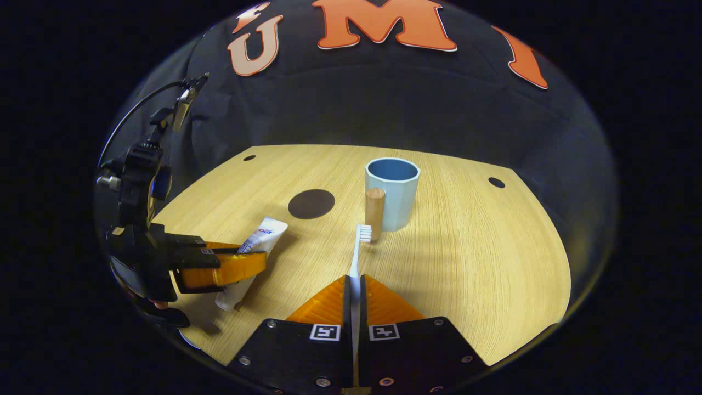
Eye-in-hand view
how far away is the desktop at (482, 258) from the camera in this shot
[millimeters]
approximately 206 millimeters

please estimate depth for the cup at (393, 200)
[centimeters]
approximately 22.7 centimeters

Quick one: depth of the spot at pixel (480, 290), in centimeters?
approximately 16.4 centimeters

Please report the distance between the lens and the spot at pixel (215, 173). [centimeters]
approximately 52.5 centimeters

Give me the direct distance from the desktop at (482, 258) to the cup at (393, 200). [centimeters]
approximately 18.3 centimeters

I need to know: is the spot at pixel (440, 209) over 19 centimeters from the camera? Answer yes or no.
yes

